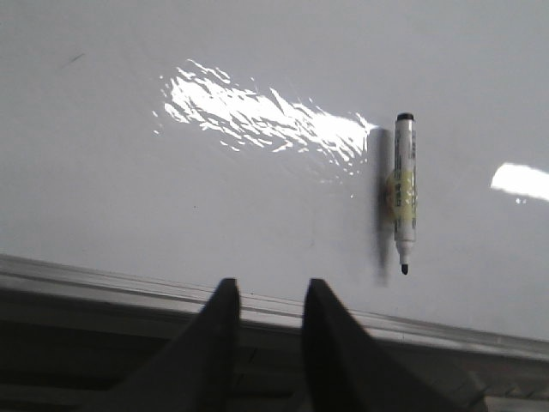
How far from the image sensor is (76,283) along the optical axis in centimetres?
25.7

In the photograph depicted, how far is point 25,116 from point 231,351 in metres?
0.232

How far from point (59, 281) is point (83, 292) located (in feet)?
0.050

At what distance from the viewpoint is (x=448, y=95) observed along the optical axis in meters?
0.402

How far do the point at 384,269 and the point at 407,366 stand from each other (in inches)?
10.95

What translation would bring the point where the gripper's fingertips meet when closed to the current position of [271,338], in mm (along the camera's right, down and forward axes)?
(-2, 80, 206)

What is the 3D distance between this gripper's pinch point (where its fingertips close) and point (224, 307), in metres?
0.019

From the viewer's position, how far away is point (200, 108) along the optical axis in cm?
31.0

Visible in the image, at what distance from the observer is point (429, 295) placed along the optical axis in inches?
13.89

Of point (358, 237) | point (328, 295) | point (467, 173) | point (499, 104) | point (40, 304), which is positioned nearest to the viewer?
point (328, 295)

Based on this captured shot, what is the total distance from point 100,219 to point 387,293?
22.2 cm

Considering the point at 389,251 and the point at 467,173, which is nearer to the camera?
the point at 389,251

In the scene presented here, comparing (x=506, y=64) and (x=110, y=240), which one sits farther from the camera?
(x=506, y=64)

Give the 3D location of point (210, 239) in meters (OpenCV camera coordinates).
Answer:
(-0.045, 0.036, 0.296)

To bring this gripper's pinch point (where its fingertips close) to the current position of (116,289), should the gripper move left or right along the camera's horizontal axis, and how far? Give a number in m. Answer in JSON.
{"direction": "left", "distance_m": 0.098}

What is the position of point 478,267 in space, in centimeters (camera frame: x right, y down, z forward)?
(18.0, 6.9, 37.7)

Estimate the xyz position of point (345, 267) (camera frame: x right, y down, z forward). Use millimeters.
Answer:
(55, 61, 330)

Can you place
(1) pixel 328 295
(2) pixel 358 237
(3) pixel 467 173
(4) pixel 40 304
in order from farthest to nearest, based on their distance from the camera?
1. (3) pixel 467 173
2. (2) pixel 358 237
3. (4) pixel 40 304
4. (1) pixel 328 295

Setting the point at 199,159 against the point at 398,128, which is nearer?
the point at 199,159

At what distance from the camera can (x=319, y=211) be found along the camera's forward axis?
1.086 ft

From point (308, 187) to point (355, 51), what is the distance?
13.4cm

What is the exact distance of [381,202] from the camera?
354 mm

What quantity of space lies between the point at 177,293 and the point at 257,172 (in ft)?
0.339

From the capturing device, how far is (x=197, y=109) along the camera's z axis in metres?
0.309

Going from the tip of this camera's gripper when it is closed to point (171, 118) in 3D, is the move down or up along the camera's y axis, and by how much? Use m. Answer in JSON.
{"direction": "up", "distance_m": 0.083}

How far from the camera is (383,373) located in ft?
0.251

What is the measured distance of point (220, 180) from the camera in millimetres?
306
